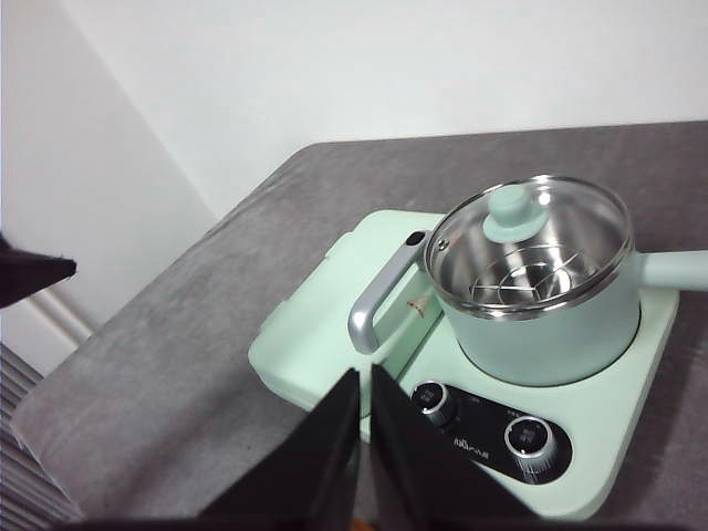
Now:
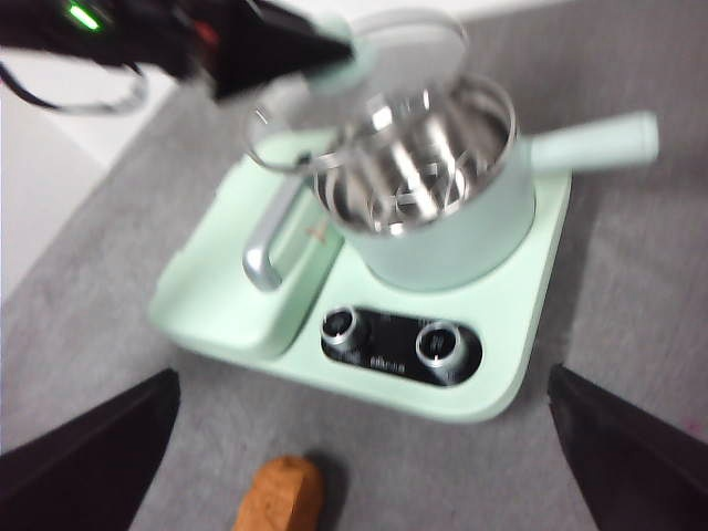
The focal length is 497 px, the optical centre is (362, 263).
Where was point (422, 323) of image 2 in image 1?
[512, 413]
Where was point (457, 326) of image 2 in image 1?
[549, 424]
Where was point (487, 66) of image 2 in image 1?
[596, 179]
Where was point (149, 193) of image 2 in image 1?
[258, 244]
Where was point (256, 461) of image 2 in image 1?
hidden
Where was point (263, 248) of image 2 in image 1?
[369, 310]
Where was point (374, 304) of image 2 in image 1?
[463, 384]
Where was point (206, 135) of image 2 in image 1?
[317, 201]
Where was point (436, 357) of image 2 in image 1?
[523, 451]
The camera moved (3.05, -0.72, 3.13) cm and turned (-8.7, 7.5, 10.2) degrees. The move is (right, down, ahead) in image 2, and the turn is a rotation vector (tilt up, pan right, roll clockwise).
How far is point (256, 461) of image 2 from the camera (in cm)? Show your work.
Match in image 1: hidden, so can't triangulate
Estimated depth: about 44.0 cm
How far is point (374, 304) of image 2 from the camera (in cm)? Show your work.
Match in image 1: (463, 384)
Lens distortion: small
Without the rotation = (463, 384) rotated by (8.7, -7.5, -10.2) degrees = (408, 292)
Disparity in x = 408 - 374 = 34 px
Pixels from centre = 408 - 362 = 46 px
Depth = (focal length * move right - pixels from centre * move ahead) / disparity = (497 * 3.05 - 46 * 3.13) / 34 = (1515.85 - 143.98) / 34 = 1371.87 / 34 = 40.3 cm
